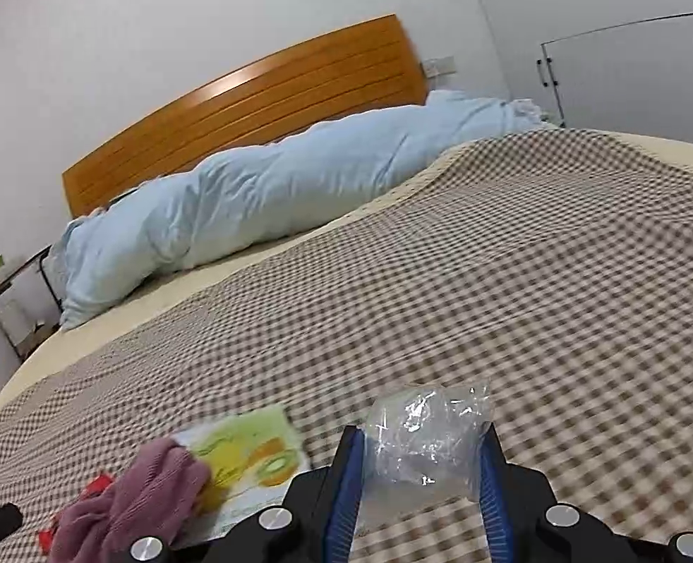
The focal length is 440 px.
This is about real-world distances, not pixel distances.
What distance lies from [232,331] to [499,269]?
1.068 feet

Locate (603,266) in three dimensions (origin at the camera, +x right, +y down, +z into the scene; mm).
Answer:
(221, -17, 331)

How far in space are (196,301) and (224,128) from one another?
1.333 metres

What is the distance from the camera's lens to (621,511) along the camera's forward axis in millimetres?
144

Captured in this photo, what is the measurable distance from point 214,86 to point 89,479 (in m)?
1.829

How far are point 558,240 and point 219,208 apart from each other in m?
0.720

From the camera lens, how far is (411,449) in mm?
109

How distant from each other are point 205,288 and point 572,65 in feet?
4.946

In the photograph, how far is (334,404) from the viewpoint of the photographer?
1.032 ft

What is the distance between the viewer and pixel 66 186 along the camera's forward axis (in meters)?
1.820

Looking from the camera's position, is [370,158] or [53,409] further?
[370,158]

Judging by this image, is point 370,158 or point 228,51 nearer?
point 370,158

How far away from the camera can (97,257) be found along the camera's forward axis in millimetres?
1142

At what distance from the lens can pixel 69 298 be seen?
1.237 metres

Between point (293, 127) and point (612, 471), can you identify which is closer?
point (612, 471)

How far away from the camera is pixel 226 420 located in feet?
1.113

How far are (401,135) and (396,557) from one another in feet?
2.646

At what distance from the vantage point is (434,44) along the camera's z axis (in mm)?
1860

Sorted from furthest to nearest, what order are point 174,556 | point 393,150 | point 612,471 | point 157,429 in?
point 393,150 > point 157,429 > point 612,471 > point 174,556

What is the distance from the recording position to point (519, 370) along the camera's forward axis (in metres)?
0.265

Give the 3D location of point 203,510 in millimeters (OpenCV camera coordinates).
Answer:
(-99, 144, 245)

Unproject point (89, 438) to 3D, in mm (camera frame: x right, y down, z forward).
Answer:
(-327, 179, 445)

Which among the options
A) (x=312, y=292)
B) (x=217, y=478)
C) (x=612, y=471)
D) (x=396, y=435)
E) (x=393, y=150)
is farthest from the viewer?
(x=393, y=150)
